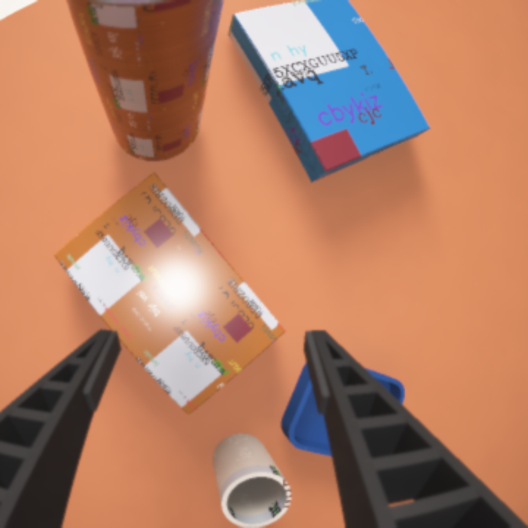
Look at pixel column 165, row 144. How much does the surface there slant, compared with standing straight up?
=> about 0°
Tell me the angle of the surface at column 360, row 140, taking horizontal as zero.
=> about 0°
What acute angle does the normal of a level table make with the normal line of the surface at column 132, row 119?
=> about 90°
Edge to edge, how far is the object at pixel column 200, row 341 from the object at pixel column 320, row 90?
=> about 3.0 in
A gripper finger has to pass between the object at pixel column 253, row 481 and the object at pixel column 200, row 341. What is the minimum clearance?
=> about 1.3 in
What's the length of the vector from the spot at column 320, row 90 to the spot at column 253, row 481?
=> about 9.5 in
